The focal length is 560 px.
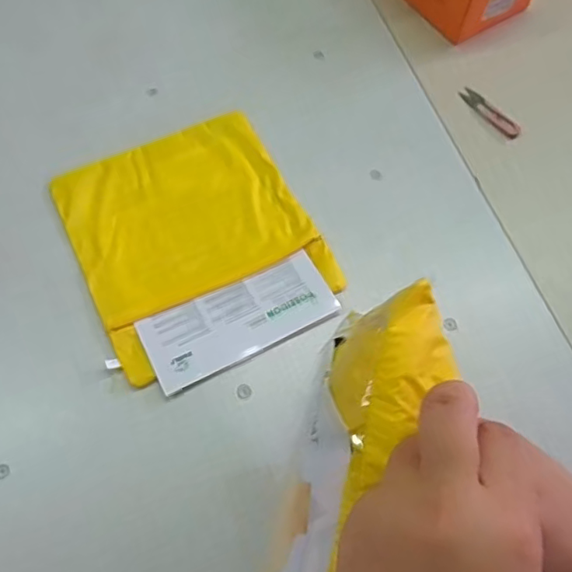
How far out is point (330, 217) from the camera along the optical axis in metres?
0.69

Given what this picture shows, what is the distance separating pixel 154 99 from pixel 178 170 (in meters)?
0.14

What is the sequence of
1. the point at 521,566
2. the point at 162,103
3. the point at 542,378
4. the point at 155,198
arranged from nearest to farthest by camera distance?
the point at 521,566 < the point at 542,378 < the point at 155,198 < the point at 162,103

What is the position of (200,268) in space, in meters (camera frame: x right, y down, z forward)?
(-0.099, -0.020, 0.646)

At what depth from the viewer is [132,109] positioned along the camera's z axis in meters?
0.77

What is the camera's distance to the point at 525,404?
0.59 metres

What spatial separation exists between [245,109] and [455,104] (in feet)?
0.95

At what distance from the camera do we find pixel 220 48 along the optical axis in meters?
0.81

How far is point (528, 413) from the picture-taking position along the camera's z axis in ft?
1.93

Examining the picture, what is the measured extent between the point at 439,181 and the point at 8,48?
2.114 ft

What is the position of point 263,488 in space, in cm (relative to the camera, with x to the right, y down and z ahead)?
(-2.2, 20.3, 55.9)

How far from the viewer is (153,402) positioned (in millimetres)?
576

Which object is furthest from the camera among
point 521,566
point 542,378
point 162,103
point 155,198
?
point 162,103

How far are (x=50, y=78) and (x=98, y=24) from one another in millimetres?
117

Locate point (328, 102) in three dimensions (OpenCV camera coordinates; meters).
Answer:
(0.059, -0.256, 0.777)

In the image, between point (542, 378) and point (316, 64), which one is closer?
point (542, 378)

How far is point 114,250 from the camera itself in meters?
0.65

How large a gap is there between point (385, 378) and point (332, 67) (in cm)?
65.5

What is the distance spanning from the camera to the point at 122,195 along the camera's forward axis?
690 mm

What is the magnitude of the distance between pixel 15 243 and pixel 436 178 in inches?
20.48

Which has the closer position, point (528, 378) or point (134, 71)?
point (528, 378)

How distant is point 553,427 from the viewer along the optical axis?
57.9cm
